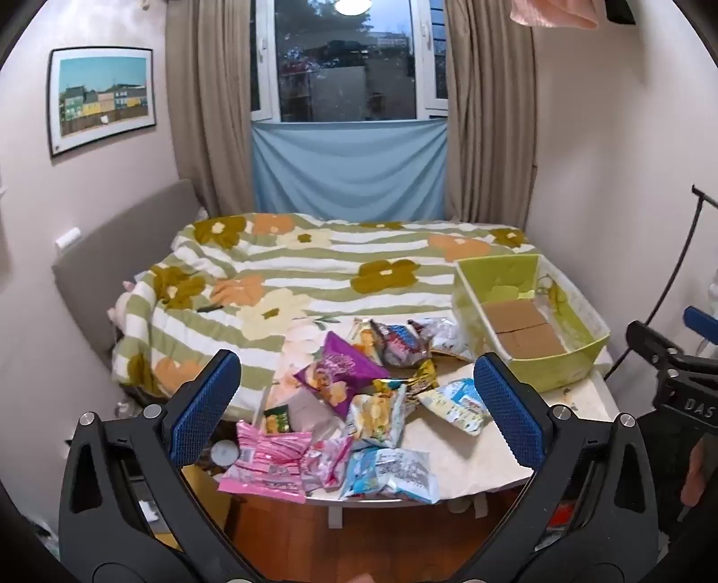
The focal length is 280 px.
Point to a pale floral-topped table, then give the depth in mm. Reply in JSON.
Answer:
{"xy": [467, 453], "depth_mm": 352}

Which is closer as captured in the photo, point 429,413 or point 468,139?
point 429,413

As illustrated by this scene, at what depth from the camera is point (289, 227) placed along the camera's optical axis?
1476 mm

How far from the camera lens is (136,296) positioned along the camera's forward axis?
72.0 centimetres

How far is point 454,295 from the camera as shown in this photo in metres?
0.615

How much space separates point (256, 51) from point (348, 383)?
6.319ft

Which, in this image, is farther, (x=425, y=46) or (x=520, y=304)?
(x=425, y=46)

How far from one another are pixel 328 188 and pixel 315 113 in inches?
19.52

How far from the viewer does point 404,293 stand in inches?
40.05

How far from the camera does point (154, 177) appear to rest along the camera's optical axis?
1.180 meters

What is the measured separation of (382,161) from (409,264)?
2.417 ft

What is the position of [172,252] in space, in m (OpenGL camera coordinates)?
(-0.936, 0.116, -1.162)

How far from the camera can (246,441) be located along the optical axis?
0.318 m

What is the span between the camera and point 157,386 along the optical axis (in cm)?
67.7

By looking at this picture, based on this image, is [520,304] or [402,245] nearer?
[520,304]

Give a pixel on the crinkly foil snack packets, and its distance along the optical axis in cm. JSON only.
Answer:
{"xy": [359, 399], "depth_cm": 40.0}

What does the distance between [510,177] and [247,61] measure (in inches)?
69.36

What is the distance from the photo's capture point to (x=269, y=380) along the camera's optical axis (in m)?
0.747

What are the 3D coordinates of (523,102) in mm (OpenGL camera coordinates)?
(957, 1006, -1154)
